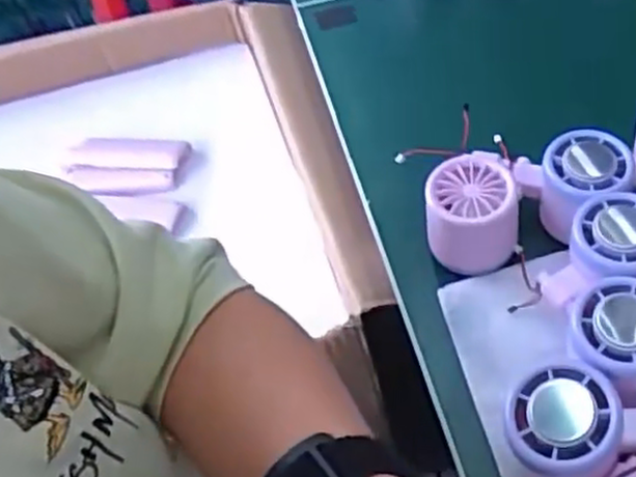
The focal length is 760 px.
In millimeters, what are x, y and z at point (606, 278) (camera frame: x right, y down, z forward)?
(151, 21, 376)

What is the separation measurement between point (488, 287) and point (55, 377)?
0.249 m

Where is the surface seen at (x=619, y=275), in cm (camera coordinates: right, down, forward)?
(15.8, 2.0, 37.6)

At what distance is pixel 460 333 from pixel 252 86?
1.552 feet

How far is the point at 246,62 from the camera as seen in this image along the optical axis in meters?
0.833

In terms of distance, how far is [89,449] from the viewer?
30.2cm

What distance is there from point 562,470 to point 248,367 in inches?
5.76

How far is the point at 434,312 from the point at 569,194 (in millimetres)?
108

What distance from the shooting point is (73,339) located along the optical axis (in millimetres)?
310

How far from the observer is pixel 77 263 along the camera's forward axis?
32.3 centimetres

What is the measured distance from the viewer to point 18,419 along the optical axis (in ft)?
0.922

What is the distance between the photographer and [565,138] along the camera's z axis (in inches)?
17.55

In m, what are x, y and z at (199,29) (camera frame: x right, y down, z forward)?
(-0.122, -0.227, 0.853)

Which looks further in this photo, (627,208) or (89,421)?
(627,208)

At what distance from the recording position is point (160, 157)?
72.4 cm

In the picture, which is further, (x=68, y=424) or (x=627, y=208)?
(x=627, y=208)

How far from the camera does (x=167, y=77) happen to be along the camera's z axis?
85.9cm

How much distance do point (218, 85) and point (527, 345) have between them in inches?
20.99

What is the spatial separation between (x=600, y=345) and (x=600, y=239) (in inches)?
2.54

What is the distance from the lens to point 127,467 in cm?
31.7
